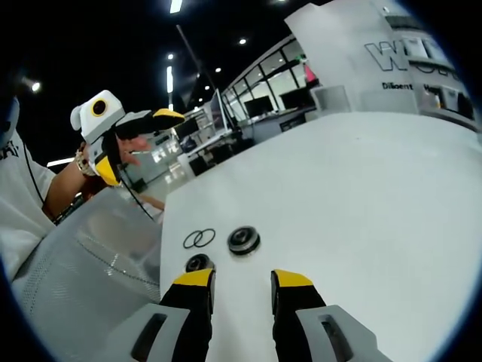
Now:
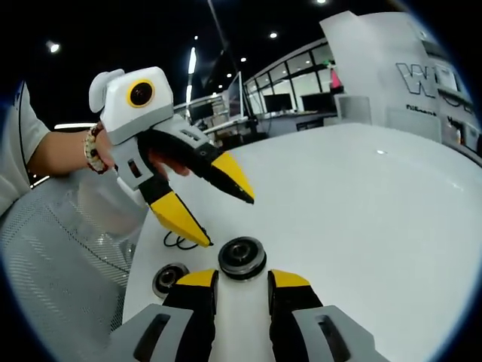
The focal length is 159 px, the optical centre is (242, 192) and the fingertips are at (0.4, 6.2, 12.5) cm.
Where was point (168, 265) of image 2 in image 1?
[192, 257]
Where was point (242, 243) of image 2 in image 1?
[242, 229]
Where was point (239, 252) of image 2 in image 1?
[240, 235]
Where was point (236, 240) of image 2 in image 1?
[238, 228]
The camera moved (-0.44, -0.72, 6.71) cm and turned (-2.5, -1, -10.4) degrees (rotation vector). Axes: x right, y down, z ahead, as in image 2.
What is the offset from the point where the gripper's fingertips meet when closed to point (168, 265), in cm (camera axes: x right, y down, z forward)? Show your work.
Same point in image 1: (192, 257)
Lens distortion: too large to triangulate
Depth ≈ 13.1 cm
Right of the camera ≈ -7.3 cm
Down from the camera ≈ 7.1 cm
From the fingertips = (right, down, depth) − fingertips = (-7.3, 7.1, 13.1) − (0.4, 6.2, 12.5) = (-7.7, 0.9, 0.6) cm
Between the fingers? no
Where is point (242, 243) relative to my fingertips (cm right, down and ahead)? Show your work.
Same point in image 1: (242, 229)
Lens distortion: too large to triangulate
Depth ≈ 13.9 cm
Right of the camera ≈ 0.0 cm
Down from the camera ≈ 4.7 cm
From the fingertips = (right, down, depth) − fingertips = (0.0, 4.7, 13.9) − (0.4, 6.2, 12.5) = (-0.4, -1.5, 1.4) cm
Between the fingers? maybe
